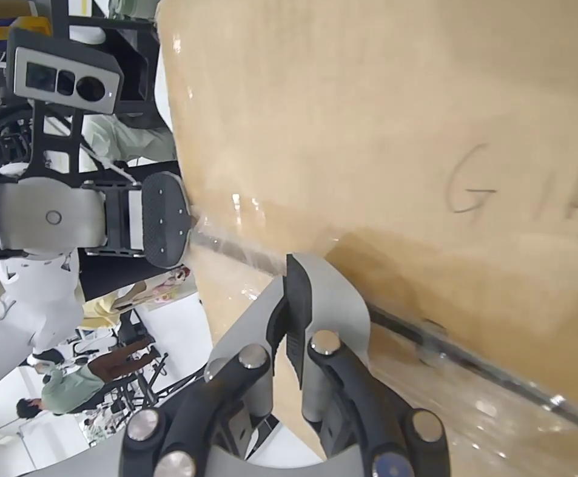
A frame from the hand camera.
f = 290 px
From where the picture was taken, point (185, 413) is about 6 cm away.
Going straight from point (283, 64) to point (333, 247) covers 7 cm.
The camera sees point (166, 301) at a depth of 132 cm.
When point (333, 247) and point (252, 219) are compared by distance to the camera, the closer is point (333, 247).
From the viewpoint of this photo, point (283, 64) is 11 cm away.
Measured from the camera, point (315, 349) is 7 cm away.
The estimated depth of point (352, 213) from the camera is 11 cm.
Measured point to point, point (185, 413) and point (252, 219) are 10 cm apart.
